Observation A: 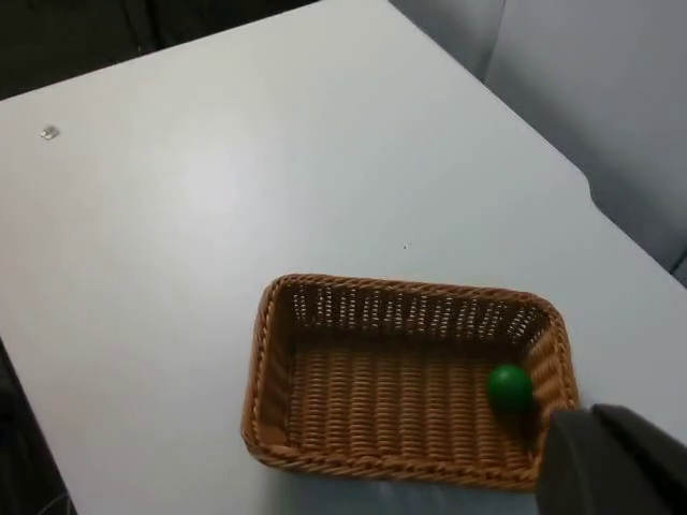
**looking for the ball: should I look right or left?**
right

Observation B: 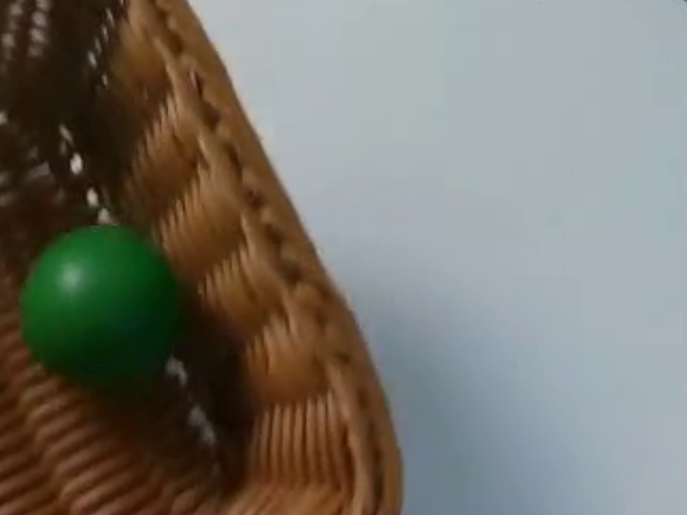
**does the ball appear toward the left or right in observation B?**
left

